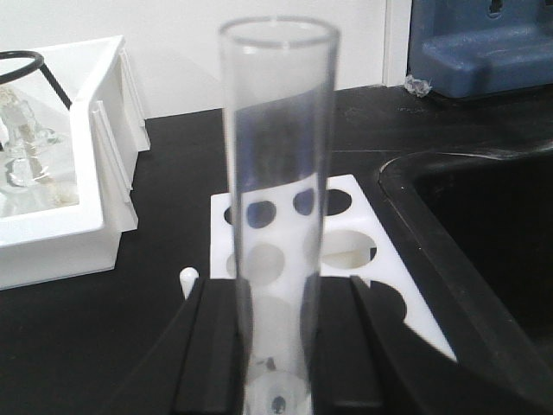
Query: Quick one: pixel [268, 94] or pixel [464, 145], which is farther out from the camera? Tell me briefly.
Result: It's pixel [464, 145].
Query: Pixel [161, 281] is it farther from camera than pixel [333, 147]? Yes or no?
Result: No
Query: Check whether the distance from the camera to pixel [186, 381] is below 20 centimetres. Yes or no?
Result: Yes
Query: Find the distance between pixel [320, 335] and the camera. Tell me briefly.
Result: I'd say 9 centimetres.
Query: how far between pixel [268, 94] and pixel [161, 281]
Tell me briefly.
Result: It's about 24 centimetres.
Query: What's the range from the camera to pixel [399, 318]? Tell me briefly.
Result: 9 centimetres, roughly.
